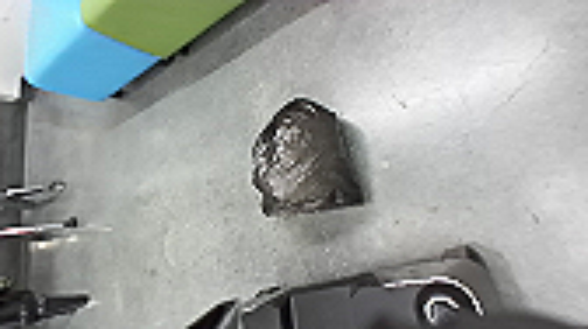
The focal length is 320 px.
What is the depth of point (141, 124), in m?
1.677
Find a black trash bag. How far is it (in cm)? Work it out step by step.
Location: (306, 183)
Endpoints: (283, 111), (314, 211)
Span in the image = √((314 - 283)² + (211 - 111)²) = 105 px
True span ≈ 28.7 cm
Depth = focal length · true span / span in the image = 320 · 28.7 / 105 = 87.5 cm
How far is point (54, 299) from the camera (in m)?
0.708
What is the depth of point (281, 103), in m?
1.151
